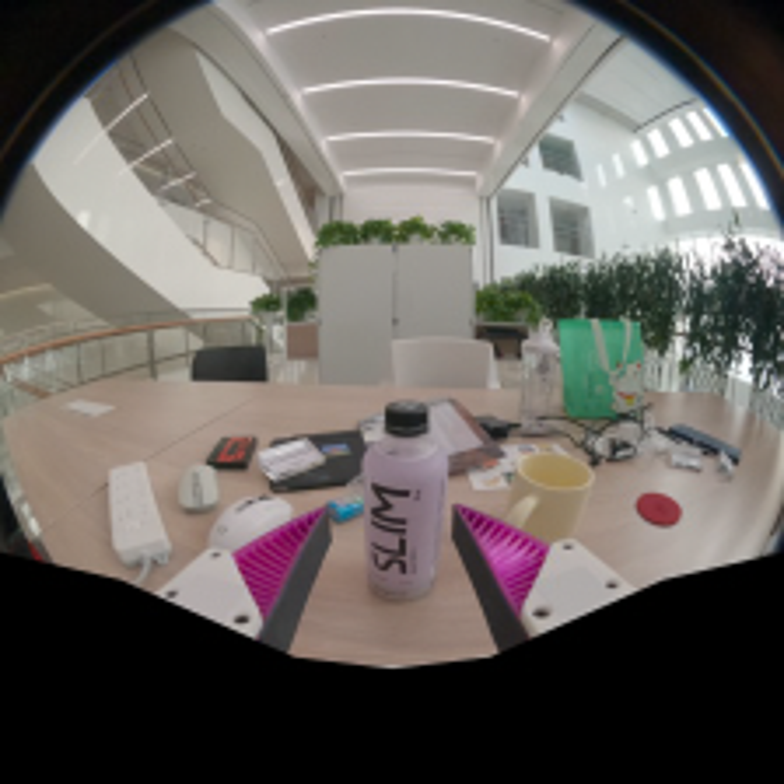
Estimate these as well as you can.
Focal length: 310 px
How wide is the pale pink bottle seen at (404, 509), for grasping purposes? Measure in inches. 2.3 in
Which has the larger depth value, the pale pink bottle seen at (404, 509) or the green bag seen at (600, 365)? the green bag
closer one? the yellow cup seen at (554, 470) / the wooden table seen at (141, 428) the yellow cup
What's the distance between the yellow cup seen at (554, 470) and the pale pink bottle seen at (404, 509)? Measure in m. 0.225 m
